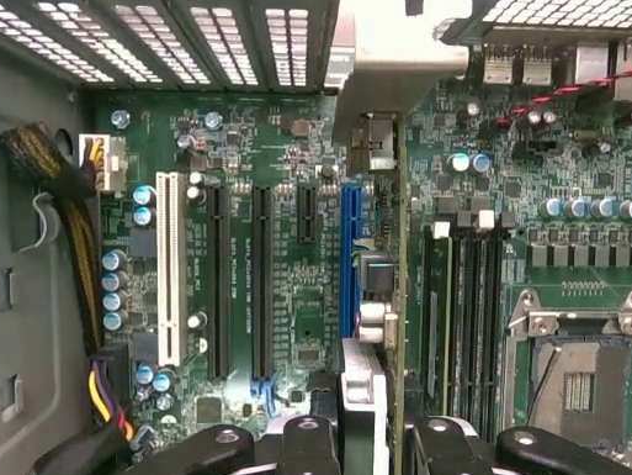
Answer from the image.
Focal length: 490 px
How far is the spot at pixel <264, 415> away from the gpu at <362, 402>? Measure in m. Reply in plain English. I'd say 0.121 m.
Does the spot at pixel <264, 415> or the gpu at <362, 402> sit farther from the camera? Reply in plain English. The spot at pixel <264, 415> is further away.
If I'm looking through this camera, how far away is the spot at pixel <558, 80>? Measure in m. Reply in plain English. The spot at pixel <558, 80> sits about 0.214 m away.
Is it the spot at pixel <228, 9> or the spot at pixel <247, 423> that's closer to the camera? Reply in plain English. Should be the spot at pixel <228, 9>.
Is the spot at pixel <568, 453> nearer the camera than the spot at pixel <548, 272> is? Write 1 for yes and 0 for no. 1
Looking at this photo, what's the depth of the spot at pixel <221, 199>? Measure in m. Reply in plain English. Around 0.216 m.
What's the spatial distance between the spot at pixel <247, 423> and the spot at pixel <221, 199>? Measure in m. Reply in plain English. The distance is about 0.107 m.
